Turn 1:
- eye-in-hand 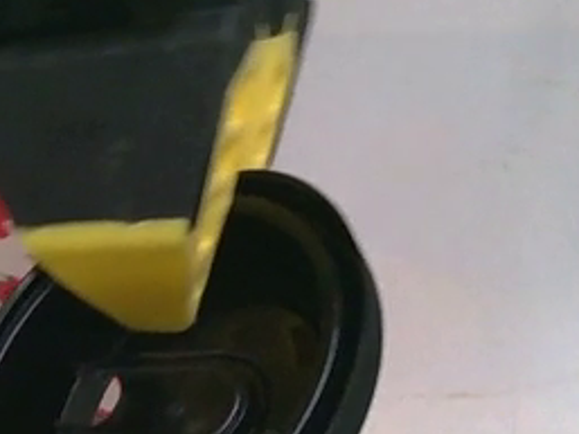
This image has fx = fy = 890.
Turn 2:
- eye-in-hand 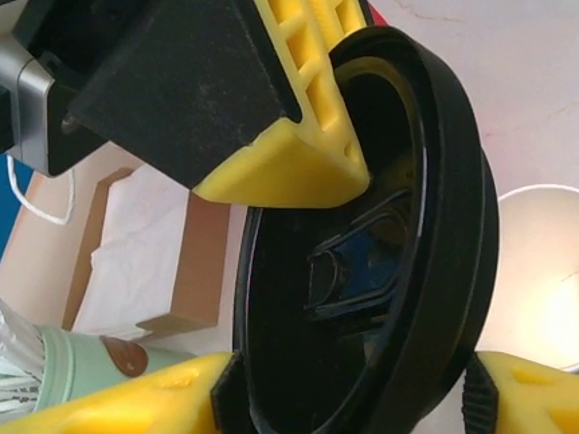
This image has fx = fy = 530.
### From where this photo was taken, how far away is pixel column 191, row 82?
about 10.3 cm

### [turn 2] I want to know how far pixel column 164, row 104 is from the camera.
about 10.9 cm

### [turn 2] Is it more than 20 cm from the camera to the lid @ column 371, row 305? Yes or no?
no

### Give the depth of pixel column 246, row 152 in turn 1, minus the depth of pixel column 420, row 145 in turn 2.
9.1 cm

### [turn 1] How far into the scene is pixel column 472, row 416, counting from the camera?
about 44.7 cm

